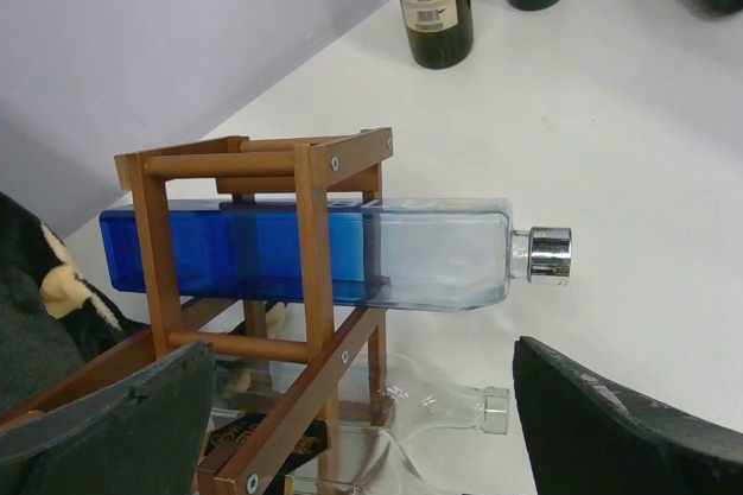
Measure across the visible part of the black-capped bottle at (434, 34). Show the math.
True size ≈ 7.3 cm
Edges: (407, 34), (472, 34)
Size in the image = 472 - 407 = 65 px
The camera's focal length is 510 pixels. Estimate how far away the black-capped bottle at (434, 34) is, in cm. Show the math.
Distance = focal length * true size / size in the image = 510 * 7.3 / 65 = 57.3 cm
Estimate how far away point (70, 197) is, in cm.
61.0
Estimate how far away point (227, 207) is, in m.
0.342
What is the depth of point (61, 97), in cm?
53.9
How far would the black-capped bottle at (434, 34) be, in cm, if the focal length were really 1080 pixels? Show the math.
Distance = focal length * true size / size in the image = 1080 * 7.3 / 65 = 121.3 cm
